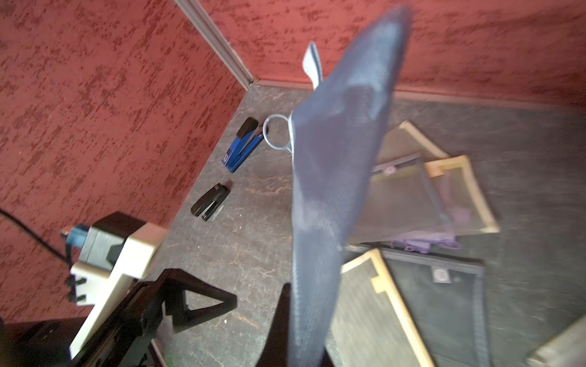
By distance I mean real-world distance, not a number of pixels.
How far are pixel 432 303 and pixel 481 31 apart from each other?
372mm

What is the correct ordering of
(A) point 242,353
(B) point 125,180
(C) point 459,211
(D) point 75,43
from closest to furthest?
(C) point 459,211
(A) point 242,353
(D) point 75,43
(B) point 125,180

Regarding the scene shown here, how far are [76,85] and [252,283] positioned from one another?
21.81 inches

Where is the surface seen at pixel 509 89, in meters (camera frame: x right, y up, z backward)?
(0.373, 0.142, -0.345)

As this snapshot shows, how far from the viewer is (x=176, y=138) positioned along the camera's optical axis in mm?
638

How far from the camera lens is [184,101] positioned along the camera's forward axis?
623 mm

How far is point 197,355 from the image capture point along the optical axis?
16.96 inches

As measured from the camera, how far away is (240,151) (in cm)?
57.0

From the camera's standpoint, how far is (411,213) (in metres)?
0.322

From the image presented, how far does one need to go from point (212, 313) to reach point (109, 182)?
0.506 meters

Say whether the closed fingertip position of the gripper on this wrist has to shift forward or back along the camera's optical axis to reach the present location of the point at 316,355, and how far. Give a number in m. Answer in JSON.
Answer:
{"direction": "back", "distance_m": 0.036}

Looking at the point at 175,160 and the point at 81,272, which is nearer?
the point at 81,272

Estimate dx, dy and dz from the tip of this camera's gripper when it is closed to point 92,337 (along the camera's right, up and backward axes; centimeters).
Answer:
(-15.1, -6.1, -6.2)

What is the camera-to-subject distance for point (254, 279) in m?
0.438

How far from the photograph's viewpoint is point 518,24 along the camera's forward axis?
26.9 centimetres

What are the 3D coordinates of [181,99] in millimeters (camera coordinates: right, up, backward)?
(-324, 225, -616)

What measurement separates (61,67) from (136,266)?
0.529 metres

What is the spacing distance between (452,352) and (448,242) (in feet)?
0.435

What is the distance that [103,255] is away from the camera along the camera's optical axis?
0.148m

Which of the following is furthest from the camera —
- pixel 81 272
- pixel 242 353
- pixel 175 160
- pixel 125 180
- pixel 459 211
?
pixel 175 160

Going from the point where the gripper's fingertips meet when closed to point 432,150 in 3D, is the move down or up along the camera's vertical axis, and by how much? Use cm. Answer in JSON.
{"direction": "up", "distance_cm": 10.0}

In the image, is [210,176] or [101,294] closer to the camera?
[101,294]

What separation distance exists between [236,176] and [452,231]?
48.6 centimetres

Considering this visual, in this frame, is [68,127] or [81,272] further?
[68,127]

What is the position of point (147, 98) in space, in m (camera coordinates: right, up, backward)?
(-0.382, 0.204, -0.551)

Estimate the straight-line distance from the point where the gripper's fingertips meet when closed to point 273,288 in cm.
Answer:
35.2

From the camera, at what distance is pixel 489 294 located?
0.274 metres
